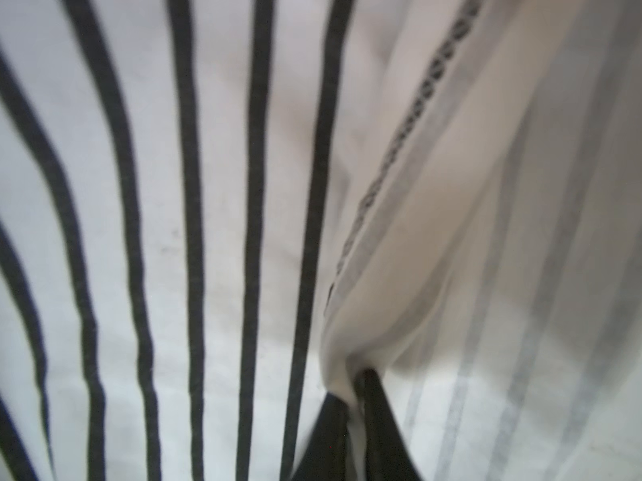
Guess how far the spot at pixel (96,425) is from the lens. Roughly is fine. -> I'd estimate 120 mm.
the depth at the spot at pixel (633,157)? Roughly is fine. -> 70 mm from the camera.
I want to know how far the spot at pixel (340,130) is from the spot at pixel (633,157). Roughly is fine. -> Looks like 90 mm.
